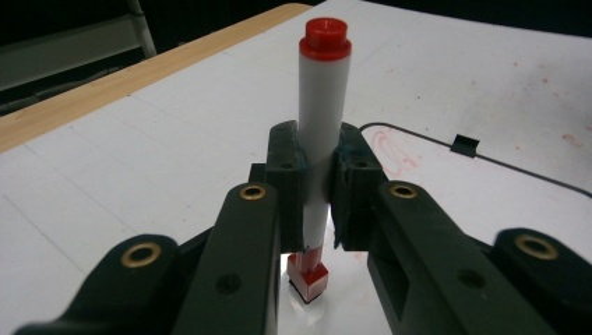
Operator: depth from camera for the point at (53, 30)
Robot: Around 123.1 cm
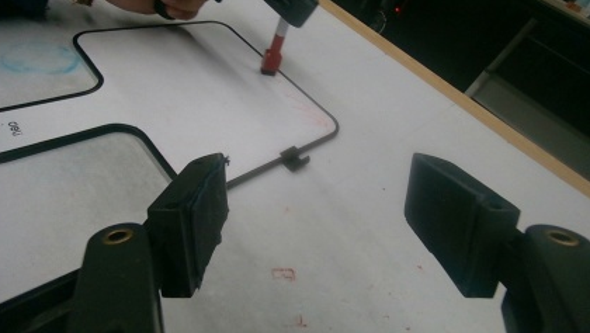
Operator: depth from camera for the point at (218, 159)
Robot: Around 9.5 cm
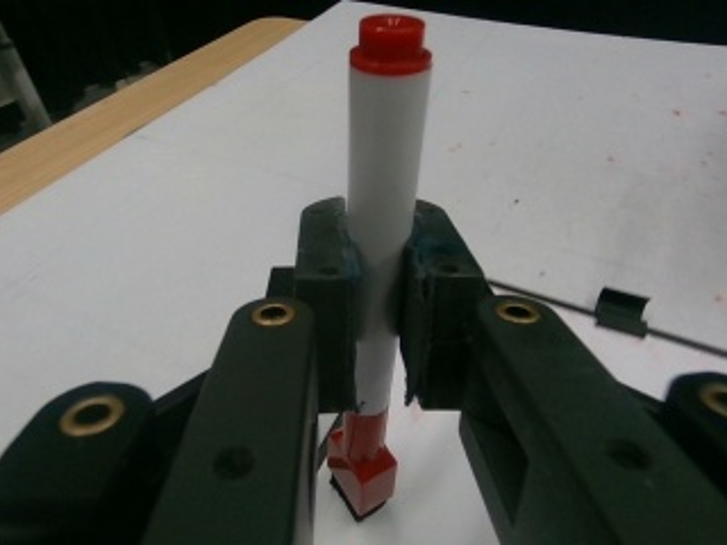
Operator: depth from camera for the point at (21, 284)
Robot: Around 20.1 cm
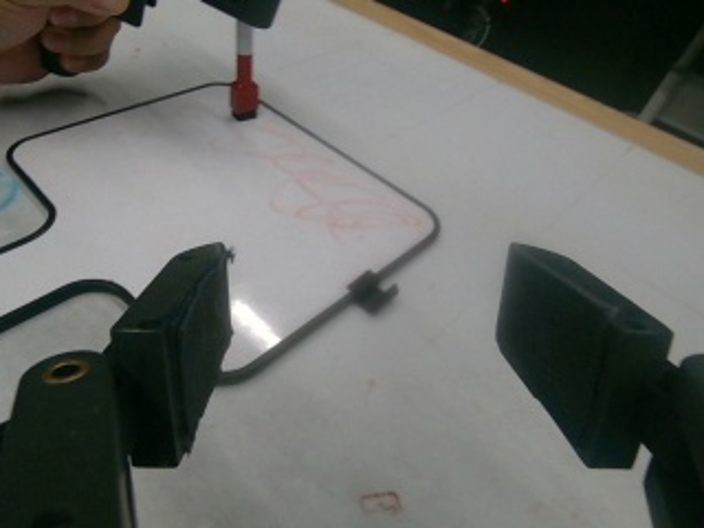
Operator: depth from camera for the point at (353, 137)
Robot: Around 32.5 cm
